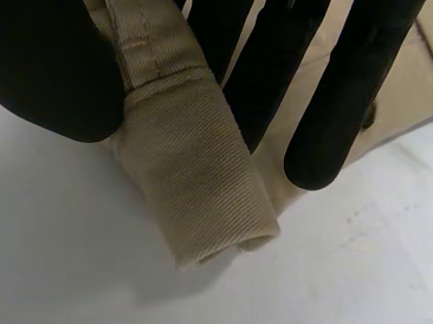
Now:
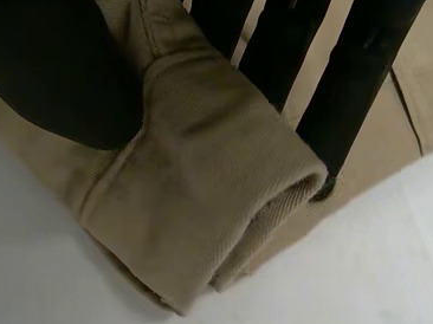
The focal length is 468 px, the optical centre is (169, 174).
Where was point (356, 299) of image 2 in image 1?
out of view
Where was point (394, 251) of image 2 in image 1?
out of view
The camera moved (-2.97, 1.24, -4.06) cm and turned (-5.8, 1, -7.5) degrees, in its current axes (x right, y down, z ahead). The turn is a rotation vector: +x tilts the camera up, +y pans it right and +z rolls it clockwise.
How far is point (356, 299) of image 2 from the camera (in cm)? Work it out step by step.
In image 1: out of view, so can't triangulate
Depth ≈ 19.1 cm
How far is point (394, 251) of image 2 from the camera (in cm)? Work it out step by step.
In image 1: out of view, so can't triangulate
Depth ≈ 21.3 cm
